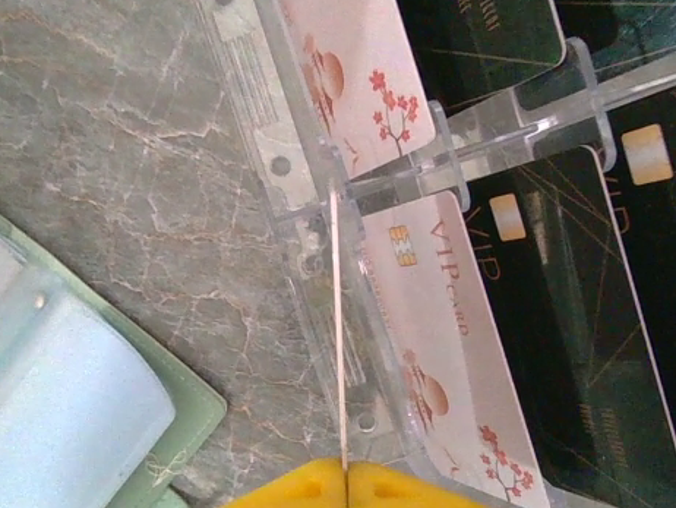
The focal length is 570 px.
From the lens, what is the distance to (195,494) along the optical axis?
0.214 meters

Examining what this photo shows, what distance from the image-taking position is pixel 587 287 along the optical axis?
4.79 inches

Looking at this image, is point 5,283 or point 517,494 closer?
point 517,494

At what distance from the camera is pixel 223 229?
208 mm

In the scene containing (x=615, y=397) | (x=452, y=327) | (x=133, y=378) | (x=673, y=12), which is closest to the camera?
(x=673, y=12)

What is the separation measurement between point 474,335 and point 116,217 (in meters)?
0.136

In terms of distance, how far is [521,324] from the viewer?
0.466 ft

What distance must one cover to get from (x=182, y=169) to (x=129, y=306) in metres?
0.054

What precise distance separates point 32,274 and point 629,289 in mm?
189

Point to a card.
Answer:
(340, 335)

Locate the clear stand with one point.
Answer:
(259, 103)

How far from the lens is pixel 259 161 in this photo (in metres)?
0.206

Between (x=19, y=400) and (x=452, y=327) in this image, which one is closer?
(x=452, y=327)

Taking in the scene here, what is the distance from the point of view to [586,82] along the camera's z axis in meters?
0.111

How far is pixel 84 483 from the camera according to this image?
210mm

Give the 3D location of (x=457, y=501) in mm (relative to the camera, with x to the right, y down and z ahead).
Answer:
(16, 33, 74)

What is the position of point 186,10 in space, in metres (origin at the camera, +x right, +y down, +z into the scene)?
(-0.053, -0.085, 0.203)

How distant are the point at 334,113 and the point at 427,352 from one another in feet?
0.243

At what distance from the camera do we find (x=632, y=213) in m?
0.117
